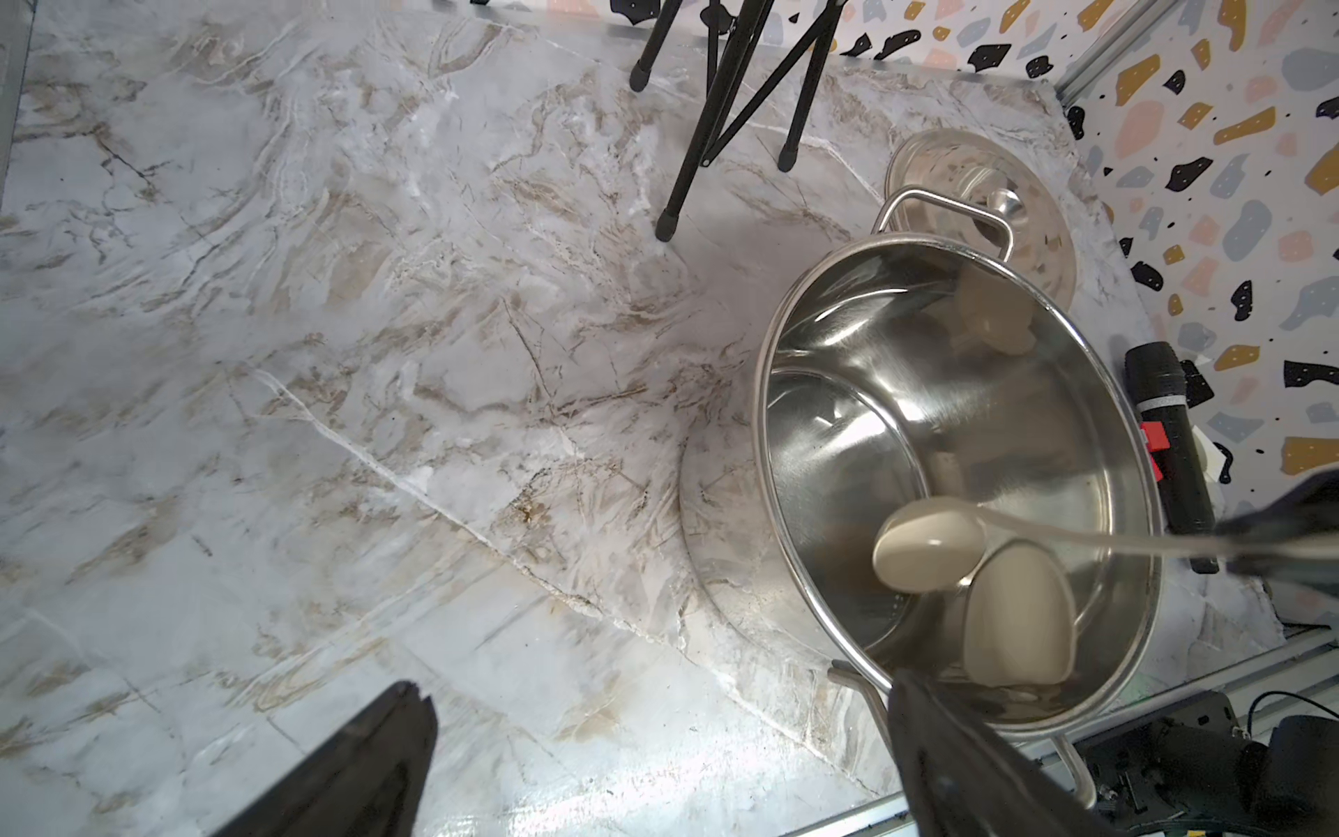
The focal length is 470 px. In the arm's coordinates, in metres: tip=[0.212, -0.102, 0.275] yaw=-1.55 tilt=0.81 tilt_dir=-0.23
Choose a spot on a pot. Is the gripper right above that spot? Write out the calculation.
Pot: at (835, 406)
Spot straight below the gripper: (569, 627)
Error right in the image ≈ 0.237 m
Error up in the image ≈ 0.179 m
Image right, in the arm's axes = (cos(yaw), sin(yaw)) = (cos(-1.55), sin(-1.55)) = (0.021, -1.000)
Image up, in the arm's axes = (-sin(yaw), cos(yaw)) = (1.000, 0.021)
Move = error right × image right + error up × image up = 0.237 × (0.021, -1.000) + 0.179 × (1.000, 0.021) = (0.184, -0.233) m
Goal = tip + move = (0.212, -0.102) + (0.184, -0.233) = (0.396, -0.335) m
Length of the move = √(0.184² + (-0.233)²) = 0.297 m
Lined up (within 0.02 m)? 0.297 ≥ 0.02, so no
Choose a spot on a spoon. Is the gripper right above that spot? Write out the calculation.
Spoon: at (929, 542)
Spot straight below the gripper: (569, 627)
Error right in the image ≈ 0.209 m
Error up in the image ≈ 0.050 m
Image right, in the arm's axes = (cos(yaw), sin(yaw)) = (cos(-1.55), sin(-1.55)) = (0.021, -1.000)
Image up, in the arm's axes = (-sin(yaw), cos(yaw)) = (1.000, 0.021)
Move = error right × image right + error up × image up = 0.209 × (0.021, -1.000) + 0.050 × (1.000, 0.021) = (0.054, -0.208) m
Goal = tip + move = (0.212, -0.102) + (0.054, -0.208) = (0.266, -0.310) m
Length of the move = √(0.054² + (-0.208)²) = 0.215 m
Lined up (within 0.02 m)? 0.215 ≥ 0.02, so no
